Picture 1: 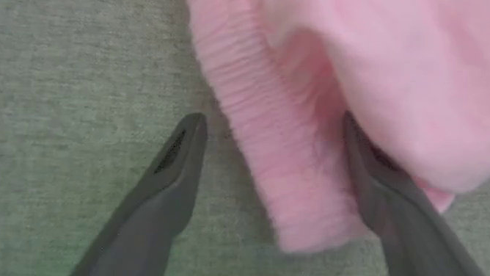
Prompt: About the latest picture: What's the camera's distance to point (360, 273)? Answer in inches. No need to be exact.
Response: About 4 inches.

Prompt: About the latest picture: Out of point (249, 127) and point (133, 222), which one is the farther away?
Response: Point (249, 127).

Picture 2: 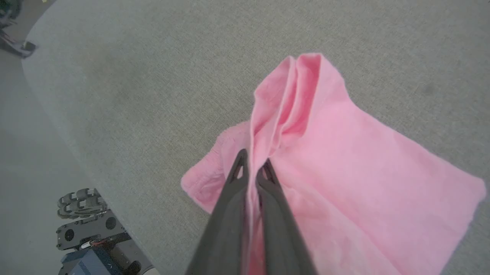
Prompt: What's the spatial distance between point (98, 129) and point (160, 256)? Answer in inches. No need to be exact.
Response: About 6 inches.

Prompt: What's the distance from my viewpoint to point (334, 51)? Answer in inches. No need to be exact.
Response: About 7 inches.

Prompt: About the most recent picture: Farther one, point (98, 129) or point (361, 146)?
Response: Point (98, 129).

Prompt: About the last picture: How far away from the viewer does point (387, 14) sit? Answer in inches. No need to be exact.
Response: About 8 inches.

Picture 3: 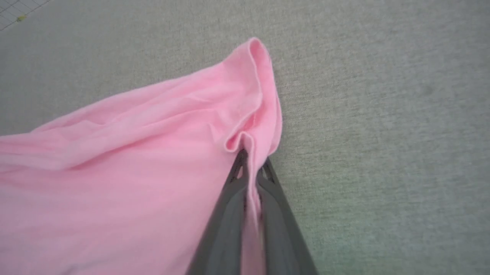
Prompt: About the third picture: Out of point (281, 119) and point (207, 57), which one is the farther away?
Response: Point (207, 57).

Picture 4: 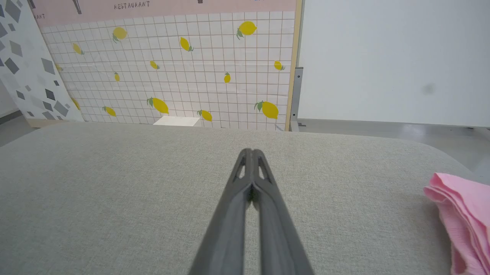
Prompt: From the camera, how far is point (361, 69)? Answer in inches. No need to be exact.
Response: About 36 inches.

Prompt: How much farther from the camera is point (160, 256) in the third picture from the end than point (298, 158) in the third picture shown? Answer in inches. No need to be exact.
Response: 2 inches.

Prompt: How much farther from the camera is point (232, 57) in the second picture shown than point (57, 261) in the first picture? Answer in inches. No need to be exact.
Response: 4 inches.

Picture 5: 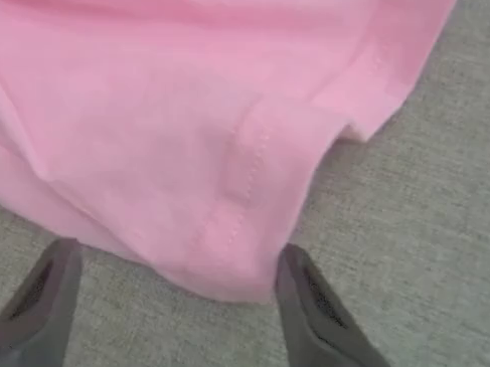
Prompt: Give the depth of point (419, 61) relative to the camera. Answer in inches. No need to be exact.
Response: About 6 inches.

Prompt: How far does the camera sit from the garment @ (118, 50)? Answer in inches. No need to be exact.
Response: About 5 inches.

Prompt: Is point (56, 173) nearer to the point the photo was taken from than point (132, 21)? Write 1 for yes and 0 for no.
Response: 1

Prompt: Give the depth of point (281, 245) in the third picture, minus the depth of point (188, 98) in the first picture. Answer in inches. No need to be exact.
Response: -2 inches.

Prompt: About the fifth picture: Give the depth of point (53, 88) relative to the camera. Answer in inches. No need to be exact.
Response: About 5 inches.

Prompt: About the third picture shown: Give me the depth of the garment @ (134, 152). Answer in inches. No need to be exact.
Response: About 5 inches.

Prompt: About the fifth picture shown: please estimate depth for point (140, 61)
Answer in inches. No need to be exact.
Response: About 5 inches.

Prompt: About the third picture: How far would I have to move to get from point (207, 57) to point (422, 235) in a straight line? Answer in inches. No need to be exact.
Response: About 7 inches.

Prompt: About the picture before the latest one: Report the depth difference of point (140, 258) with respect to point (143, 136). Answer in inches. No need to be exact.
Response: About -9 inches.

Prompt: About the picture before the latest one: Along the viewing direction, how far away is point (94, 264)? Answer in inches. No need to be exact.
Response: About 8 inches.

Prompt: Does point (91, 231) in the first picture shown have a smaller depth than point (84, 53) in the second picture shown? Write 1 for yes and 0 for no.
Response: 1

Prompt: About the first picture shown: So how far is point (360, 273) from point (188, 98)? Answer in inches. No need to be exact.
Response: About 3 inches.

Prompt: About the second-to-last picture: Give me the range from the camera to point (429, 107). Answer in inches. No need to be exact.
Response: About 38 inches.

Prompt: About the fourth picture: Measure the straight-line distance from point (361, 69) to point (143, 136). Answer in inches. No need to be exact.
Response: About 39 inches.

